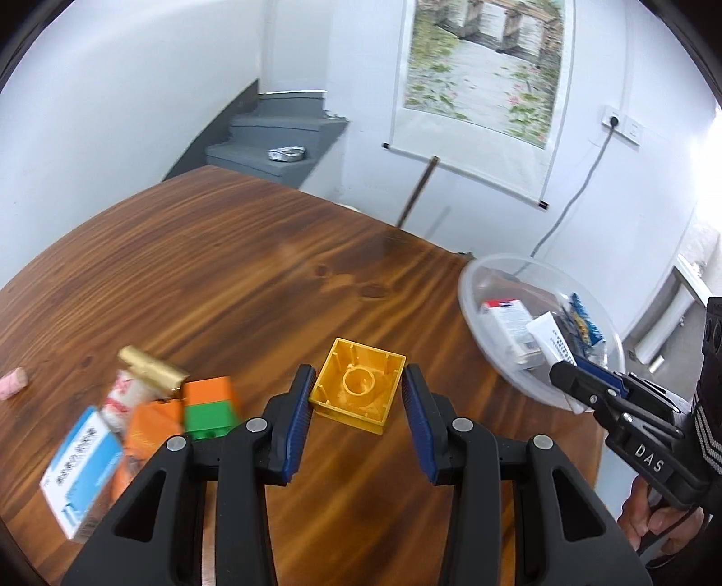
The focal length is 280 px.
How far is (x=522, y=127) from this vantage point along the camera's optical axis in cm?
75.4

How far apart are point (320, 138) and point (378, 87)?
393 mm

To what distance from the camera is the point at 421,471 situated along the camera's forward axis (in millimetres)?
162

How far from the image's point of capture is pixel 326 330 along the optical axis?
0.250m

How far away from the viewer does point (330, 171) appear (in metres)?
1.376

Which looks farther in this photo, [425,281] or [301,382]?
[425,281]

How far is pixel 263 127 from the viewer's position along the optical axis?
1.366 meters

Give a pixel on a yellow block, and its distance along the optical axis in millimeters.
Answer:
(359,390), 110 millimeters

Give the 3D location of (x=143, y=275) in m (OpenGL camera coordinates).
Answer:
(-0.281, 0.035, -0.285)

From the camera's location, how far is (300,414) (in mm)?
87

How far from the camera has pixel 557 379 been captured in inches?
5.47

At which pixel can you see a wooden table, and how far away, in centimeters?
(253, 271), 30.4 centimeters

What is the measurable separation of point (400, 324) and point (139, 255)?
1.244 ft

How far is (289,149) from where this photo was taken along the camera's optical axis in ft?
4.093

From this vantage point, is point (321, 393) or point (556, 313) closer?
point (321, 393)

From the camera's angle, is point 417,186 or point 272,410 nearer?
point 272,410

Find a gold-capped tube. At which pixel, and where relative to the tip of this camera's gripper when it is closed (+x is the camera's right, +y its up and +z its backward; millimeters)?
[151,374], offset (-162, -23, -40)

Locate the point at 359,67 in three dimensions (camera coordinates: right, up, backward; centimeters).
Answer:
(1.5, 116.9, -101.2)

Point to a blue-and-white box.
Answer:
(81, 469)

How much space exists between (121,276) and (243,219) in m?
0.211

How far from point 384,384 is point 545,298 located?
313 millimetres
